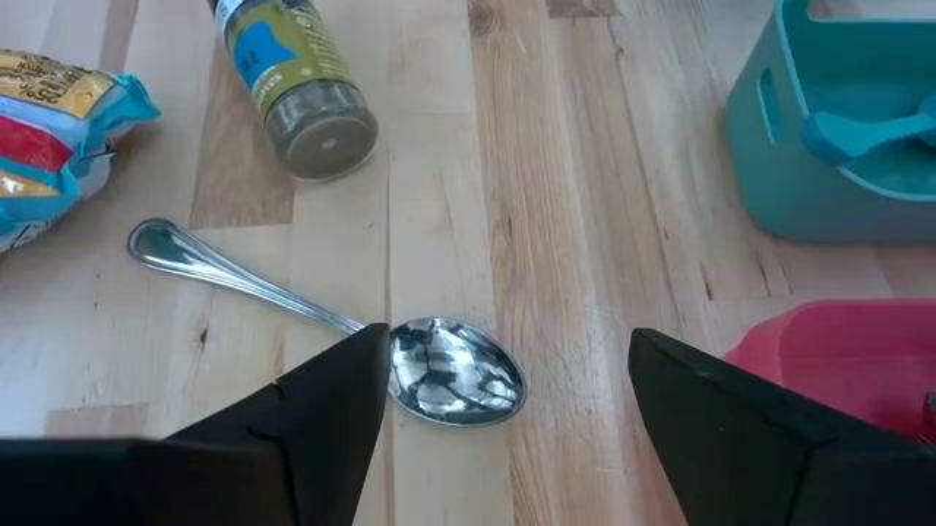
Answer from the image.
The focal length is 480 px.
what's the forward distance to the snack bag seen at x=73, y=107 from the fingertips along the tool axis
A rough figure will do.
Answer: around 10 centimeters
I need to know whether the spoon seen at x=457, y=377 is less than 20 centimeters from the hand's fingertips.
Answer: yep
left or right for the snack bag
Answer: left
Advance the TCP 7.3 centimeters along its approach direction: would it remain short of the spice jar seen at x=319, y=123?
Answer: yep
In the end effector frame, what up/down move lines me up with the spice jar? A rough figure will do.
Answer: up 4 centimeters
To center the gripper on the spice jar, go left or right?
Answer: left
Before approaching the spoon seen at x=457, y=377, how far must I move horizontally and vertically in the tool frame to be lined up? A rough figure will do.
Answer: left 2 centimeters, down 4 centimeters
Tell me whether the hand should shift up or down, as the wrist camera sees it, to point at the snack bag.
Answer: up
